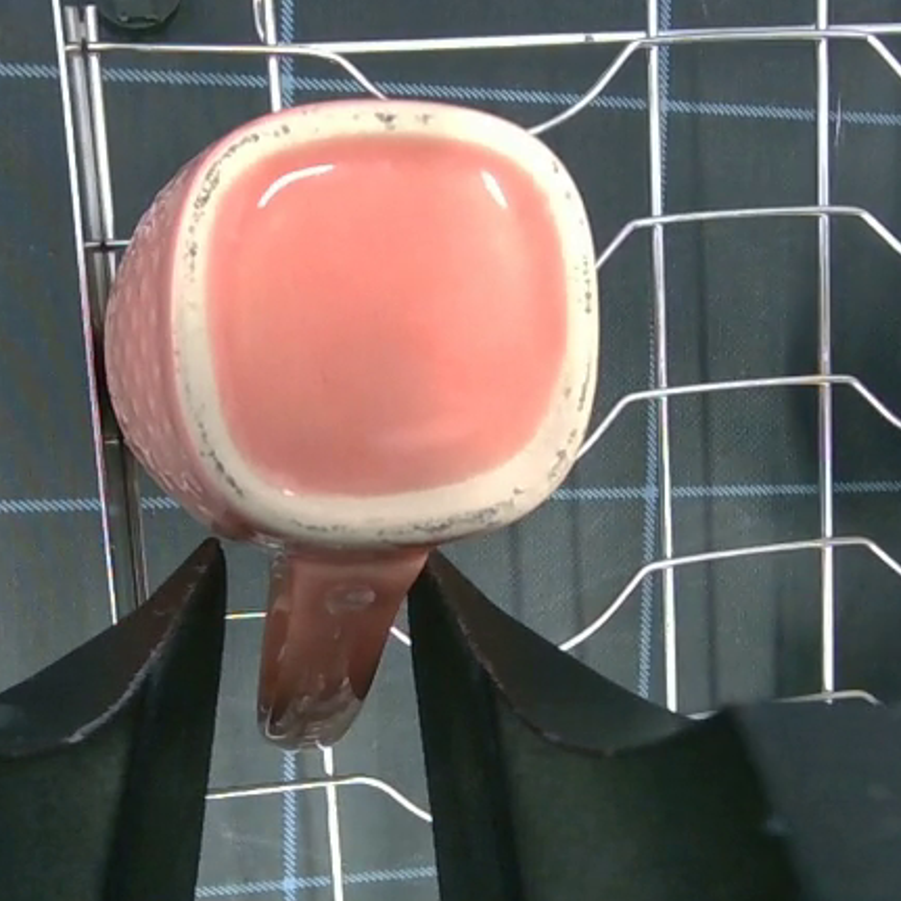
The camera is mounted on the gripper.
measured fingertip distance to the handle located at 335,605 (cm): 4.7
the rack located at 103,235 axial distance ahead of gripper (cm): 9.5
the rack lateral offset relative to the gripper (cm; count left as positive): 5.4
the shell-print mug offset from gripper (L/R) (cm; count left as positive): -0.5
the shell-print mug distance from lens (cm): 7.9
